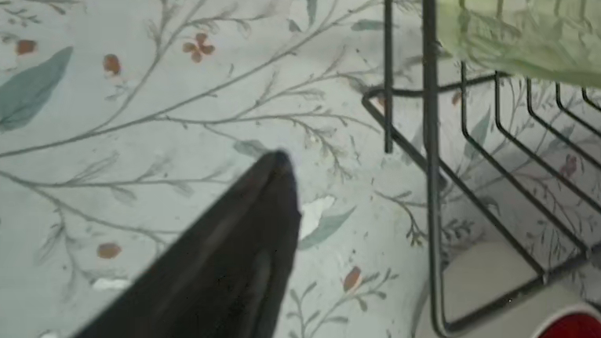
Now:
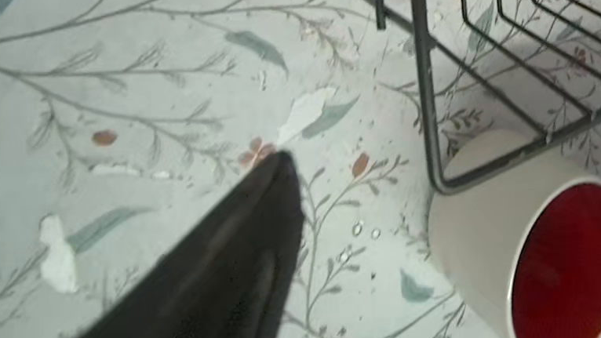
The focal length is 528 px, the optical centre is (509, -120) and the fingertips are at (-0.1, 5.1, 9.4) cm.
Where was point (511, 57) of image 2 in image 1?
[500, 169]
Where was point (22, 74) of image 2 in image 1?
[39, 185]
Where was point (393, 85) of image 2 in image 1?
[389, 195]
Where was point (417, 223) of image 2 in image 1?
out of view
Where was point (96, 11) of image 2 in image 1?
[116, 121]
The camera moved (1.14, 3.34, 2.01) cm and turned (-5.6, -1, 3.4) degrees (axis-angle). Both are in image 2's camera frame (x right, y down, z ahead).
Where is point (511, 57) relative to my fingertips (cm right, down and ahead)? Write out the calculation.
In image 1: (500, 169)
Lens distortion: small, but non-square pixels can throw off triangulation
Estimated depth ≈ 32.7 cm
Right of the camera ≈ 0.1 cm
Down from the camera ≈ 10.3 cm
From the fingertips = (right, down, depth) - fingertips = (0.1, 10.3, 32.7) - (-0.1, 5.1, 9.4) = (0.2, 5.2, 23.3) cm
Between the fingers? no
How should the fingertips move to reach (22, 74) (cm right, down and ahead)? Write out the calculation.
In image 1: (39, 185)
Lens distortion: small
Corrected for the turn = (39, 185) rotated by (5.6, 1, -3.4) degrees = (95, 141)
Parallax in x = 95 - 22 = 73 px
Pixels from centre = 95 - 509 = -414 px
Depth = (focal length * move right - pixels from centre * move ahead) / parallax = (528 * 1.14 - (-414) * 2.01) / 73 = (601.92 - (-832.14)) / 73 = 1434.06 / 73 = 19.6 cm
Right of the camera ≈ -18.0 cm
Down from the camera ≈ 6.8 cm
From the fingertips = (right, down, depth) - fingertips = (-18.0, 6.8, 19.6) - (-0.1, 5.1, 9.4) = (-17.9, 1.7, 10.2) cm
Between the fingers? no
